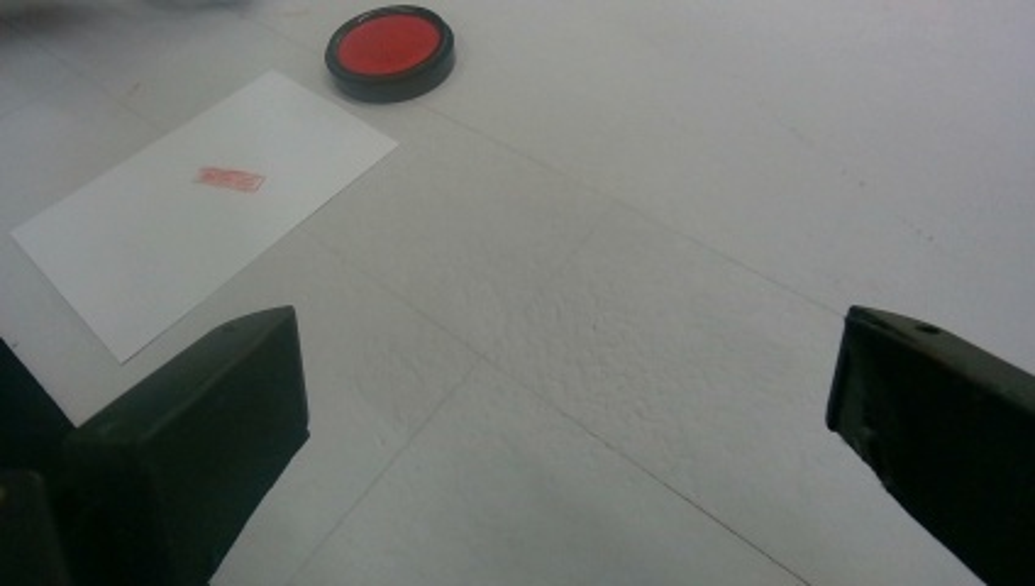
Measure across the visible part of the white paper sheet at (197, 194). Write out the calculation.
Real size ≈ 14.8 cm
Edge pixels: (66, 299), (321, 97)
Apparent size = √((321 − 66)² + (299 − 97)²) = 325 px
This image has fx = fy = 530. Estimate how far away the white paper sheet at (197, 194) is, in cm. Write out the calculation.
Distance from the camera = focal length × real size ÷ apparent size = 530 × 14.8 ÷ 325 = 24.1 cm
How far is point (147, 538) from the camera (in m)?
0.057
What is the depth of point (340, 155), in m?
0.257
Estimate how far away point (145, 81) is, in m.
0.297
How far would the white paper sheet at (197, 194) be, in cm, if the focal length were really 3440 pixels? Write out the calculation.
Distance from the camera = focal length × real size ÷ apparent size = 3440 × 14.8 ÷ 325 = 156.7 cm
